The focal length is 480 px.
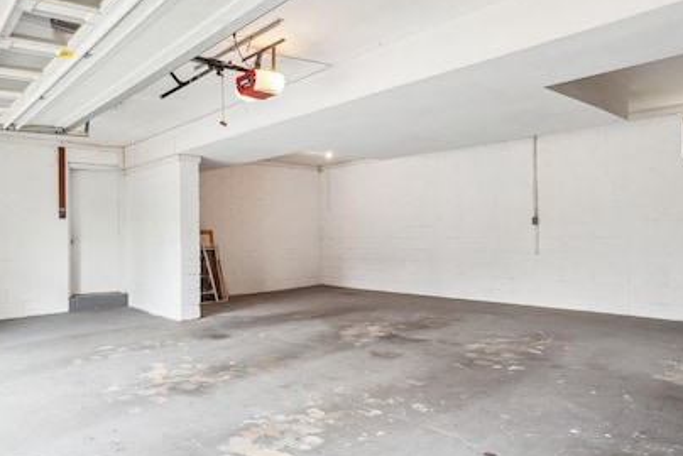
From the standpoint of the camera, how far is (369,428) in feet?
9.41

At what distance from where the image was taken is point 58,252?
6523mm

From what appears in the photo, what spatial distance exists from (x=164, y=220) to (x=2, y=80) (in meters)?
2.91

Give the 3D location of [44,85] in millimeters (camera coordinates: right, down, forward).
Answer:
(-2285, -1098, 3585)

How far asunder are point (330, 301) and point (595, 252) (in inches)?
150

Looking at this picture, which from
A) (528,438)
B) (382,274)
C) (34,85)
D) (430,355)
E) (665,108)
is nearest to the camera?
(528,438)

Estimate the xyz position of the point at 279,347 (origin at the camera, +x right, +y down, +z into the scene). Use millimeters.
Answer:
(-624, 1187, 4780)

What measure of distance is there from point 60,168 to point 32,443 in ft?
16.4

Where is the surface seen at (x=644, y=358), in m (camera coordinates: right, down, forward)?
(2.63, 1.15, 4.40)

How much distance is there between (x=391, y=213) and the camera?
895cm

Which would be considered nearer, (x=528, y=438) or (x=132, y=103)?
(x=528, y=438)

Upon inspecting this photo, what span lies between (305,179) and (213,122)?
15.1ft

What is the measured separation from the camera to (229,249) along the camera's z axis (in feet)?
28.4

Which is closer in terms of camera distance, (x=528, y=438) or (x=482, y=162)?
(x=528, y=438)

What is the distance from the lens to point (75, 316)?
246 inches

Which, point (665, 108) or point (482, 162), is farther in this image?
point (482, 162)

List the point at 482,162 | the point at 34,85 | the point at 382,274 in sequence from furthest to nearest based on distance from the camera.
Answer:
the point at 382,274 → the point at 482,162 → the point at 34,85

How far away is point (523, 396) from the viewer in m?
3.45

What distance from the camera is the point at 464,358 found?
4.40 metres

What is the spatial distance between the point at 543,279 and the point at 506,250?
0.67m

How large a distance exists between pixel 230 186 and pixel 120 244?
2207 millimetres

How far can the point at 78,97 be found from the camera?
152 inches

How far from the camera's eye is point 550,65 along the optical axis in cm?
341
